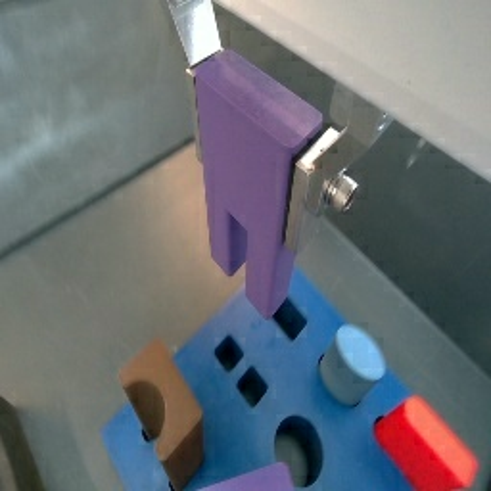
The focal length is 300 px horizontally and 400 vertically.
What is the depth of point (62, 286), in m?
0.36
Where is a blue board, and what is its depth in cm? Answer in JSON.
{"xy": [250, 376], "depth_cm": 30.3}
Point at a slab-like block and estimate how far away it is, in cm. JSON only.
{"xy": [415, 438], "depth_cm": 22.6}
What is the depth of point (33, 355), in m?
0.32
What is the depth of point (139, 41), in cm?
46.0
